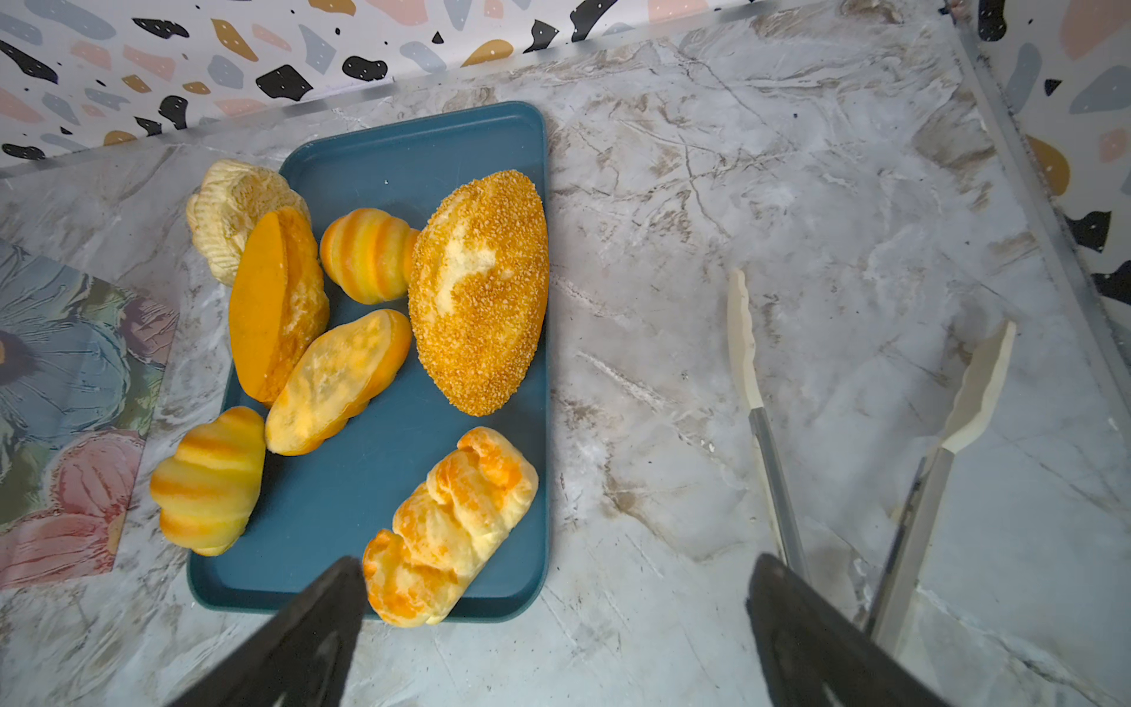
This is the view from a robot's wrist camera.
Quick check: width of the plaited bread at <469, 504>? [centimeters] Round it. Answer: Roughly 6 centimeters
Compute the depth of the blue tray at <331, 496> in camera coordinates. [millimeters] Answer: Roughly 286 millimeters
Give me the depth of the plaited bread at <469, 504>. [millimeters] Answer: Roughly 217 millimeters
